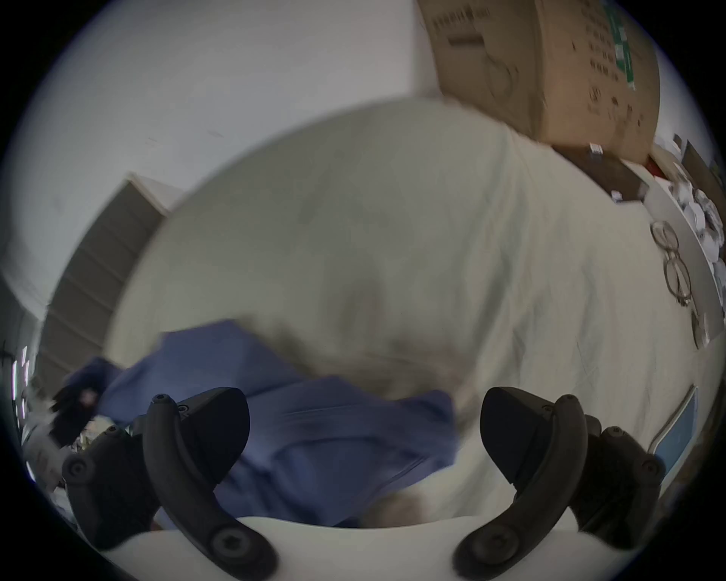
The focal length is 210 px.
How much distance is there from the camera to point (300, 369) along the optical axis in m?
0.145

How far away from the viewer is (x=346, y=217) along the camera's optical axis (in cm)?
20.8

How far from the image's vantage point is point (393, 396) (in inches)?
4.79

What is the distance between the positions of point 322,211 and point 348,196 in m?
0.034

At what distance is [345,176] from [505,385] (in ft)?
0.895

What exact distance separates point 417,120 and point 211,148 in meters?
0.898

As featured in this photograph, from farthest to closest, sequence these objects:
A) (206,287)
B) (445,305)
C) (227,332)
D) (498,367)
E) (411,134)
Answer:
(411,134)
(206,287)
(227,332)
(445,305)
(498,367)

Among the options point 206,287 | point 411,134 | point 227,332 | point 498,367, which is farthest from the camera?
point 411,134

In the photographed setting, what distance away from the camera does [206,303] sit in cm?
20.7

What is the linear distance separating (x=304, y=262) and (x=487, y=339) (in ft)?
0.533

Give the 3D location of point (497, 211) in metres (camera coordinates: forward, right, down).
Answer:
(0.166, 0.125, -0.074)

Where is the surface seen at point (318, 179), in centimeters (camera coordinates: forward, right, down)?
(26.3, -6.1, -15.2)

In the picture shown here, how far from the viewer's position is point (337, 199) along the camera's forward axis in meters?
0.226

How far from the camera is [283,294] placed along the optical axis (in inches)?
7.11

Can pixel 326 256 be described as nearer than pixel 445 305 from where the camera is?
No

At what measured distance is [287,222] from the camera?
0.230 metres

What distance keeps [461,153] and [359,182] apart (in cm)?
14.2

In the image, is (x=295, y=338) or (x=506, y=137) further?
(x=506, y=137)

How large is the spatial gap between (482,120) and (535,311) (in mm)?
373

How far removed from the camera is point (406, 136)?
0.274m

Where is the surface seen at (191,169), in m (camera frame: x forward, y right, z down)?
(0.675, -0.788, -0.558)

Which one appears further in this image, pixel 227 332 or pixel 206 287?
pixel 206 287

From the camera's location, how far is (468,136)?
0.243 meters
